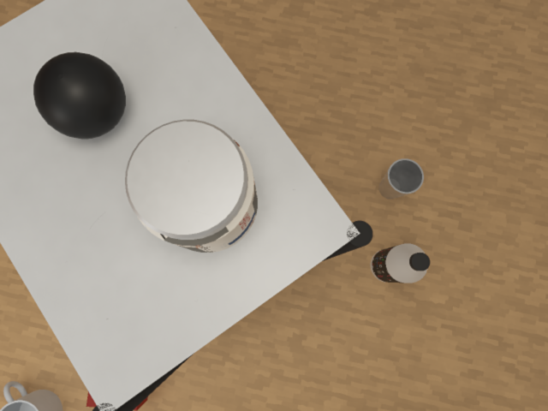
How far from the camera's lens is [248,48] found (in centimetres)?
97.0

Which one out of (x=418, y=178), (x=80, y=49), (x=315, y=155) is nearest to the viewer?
(x=80, y=49)

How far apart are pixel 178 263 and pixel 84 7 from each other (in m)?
0.251

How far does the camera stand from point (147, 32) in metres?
0.380

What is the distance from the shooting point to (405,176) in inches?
34.28

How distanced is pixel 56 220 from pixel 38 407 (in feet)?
1.984

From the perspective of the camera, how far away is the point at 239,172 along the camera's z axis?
0.846ft

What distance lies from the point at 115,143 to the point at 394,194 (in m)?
0.609

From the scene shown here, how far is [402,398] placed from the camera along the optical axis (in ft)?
2.754

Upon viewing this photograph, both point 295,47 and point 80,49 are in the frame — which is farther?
point 295,47

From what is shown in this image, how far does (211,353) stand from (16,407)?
15.25 inches

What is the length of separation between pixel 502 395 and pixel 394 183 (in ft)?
1.557

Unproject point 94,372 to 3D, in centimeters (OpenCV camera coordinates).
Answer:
(-14.1, 13.1, 33.0)

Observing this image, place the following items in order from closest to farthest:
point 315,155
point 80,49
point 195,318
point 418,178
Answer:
point 195,318 → point 80,49 → point 418,178 → point 315,155

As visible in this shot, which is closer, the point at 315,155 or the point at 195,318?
the point at 195,318

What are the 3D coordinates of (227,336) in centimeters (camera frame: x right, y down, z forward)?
(-9.5, 26.9, 86.0)

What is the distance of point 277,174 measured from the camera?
1.174 feet

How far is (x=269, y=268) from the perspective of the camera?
34.4 centimetres

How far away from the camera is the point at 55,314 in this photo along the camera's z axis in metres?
0.338

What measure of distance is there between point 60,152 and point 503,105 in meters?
0.930

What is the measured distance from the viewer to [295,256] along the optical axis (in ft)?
1.135

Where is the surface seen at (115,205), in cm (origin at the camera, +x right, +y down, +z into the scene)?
(-13.3, 0.0, 35.3)

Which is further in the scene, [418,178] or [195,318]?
[418,178]
